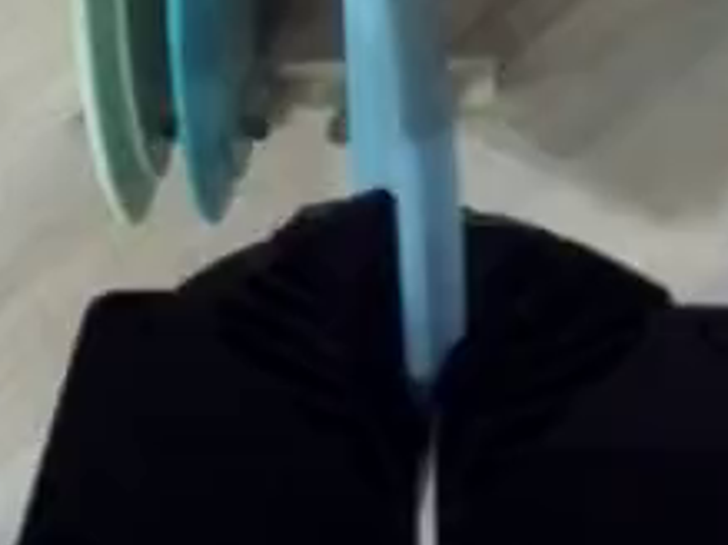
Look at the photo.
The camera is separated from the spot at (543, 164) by 0.397 m.
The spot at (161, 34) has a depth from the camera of 0.306 m.
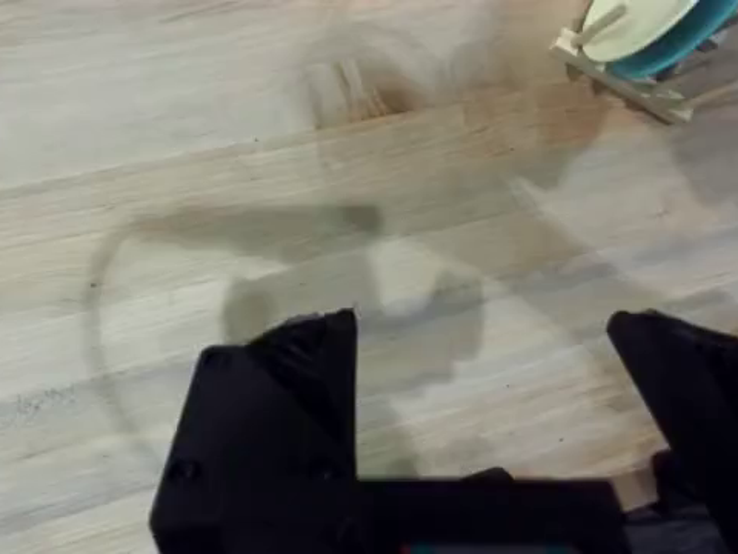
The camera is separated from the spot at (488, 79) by 0.436 m.
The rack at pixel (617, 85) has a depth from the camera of 0.443 m.
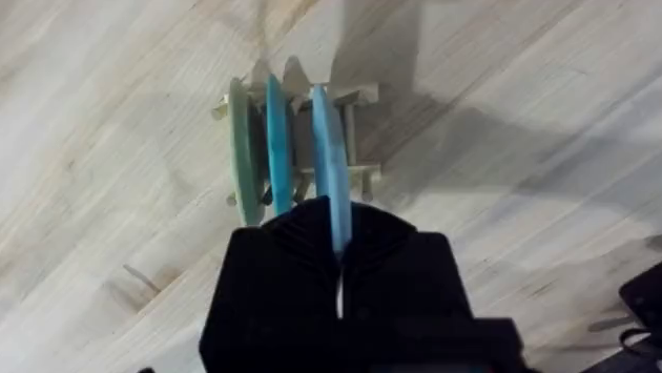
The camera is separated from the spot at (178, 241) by 0.382 m.
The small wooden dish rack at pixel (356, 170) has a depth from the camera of 0.329 m.
